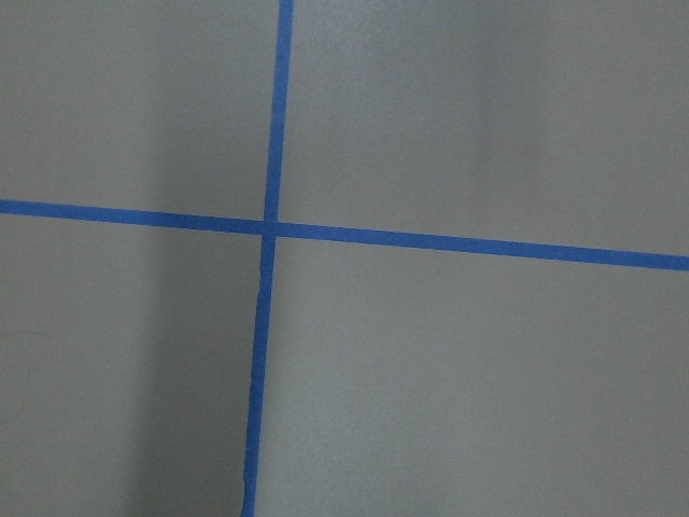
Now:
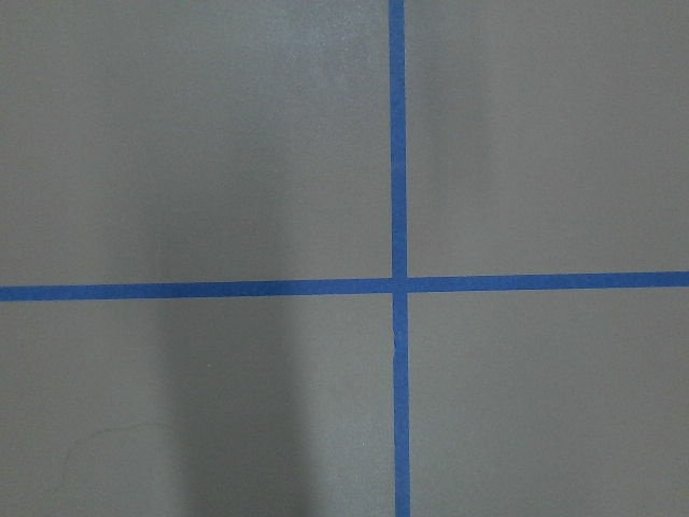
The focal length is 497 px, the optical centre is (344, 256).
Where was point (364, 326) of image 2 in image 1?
[233, 263]
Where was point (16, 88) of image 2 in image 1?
out of view
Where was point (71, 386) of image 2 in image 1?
out of view
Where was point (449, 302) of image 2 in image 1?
[314, 250]
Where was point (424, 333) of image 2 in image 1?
[288, 276]
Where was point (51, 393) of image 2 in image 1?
out of view
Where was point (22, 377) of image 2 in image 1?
out of view
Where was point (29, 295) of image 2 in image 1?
out of view
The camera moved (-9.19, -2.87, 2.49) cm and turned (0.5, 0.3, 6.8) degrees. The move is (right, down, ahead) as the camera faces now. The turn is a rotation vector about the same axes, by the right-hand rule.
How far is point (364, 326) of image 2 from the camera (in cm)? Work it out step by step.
Same point in image 1: (233, 263)
Lens distortion: small
Corrected for the turn = (233, 263) rotated by (-0.5, -0.3, -6.8) degrees = (232, 281)
Parallax in x = 232 - 364 = -132 px
Pixels from centre = 232 - 344 = -112 px
Depth = (focal length * move right - pixels from centre * move ahead) / parallax = (497 * (-9.19) - (-112) * 2.49) / (-132) = (-4567.43 - (-278.88)) / (-132) = -4288.55 / (-132) = 32.5 cm
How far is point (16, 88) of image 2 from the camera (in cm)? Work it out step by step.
Same point in image 1: out of view, so can't triangulate
Depth: about 31.7 cm
